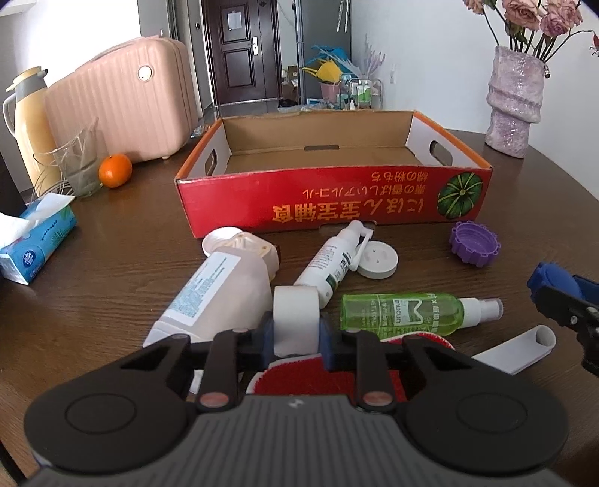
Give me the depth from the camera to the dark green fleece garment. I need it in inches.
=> no dark green fleece garment in view
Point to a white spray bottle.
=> (330, 262)
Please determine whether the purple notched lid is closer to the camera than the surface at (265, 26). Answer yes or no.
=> yes
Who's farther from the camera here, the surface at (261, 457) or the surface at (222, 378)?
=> the surface at (222, 378)
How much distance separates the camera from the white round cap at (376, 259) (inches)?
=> 9.3in
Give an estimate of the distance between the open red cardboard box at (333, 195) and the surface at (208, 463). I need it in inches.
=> 9.4in
